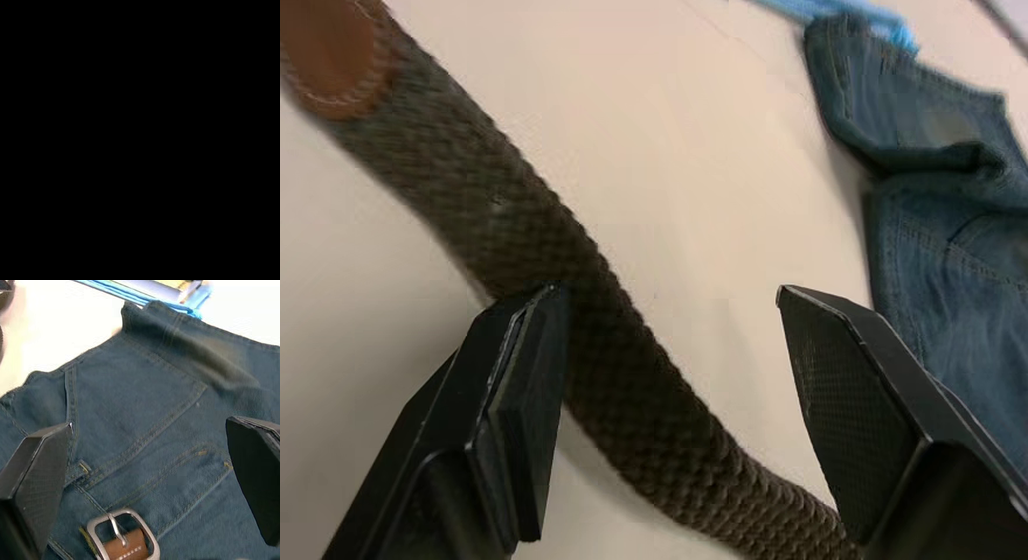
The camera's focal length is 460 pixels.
Input: does pixel (667,446) exceed 7 centimeters in distance from the camera
(Y/N)
Output: Y
Input: Find the depth of pixel (827,364).
Output: 7.6 centimeters
Input: Pixel (546,478) or the braided belt at (598,339): which one is nearer the camera?
Output: pixel (546,478)
Input: Which is farther away in this picture, pixel (814,34) or pixel (497,218)?
Output: pixel (814,34)
Input: Tell me the distance from the viewpoint to pixel (369,287).
Output: 9.7 centimeters
Input: Tell me the distance from the viewpoint to pixel (659,449).
Output: 9.6 centimeters
Input: Judging from the image, how far is pixel (814,34) from the braided belt at (598,339)?
Output: 22.4 centimeters
Input: If you measured straight from pixel (369,287) to pixel (827,364) with a ruler, what would you get?
Output: 9.2 centimeters
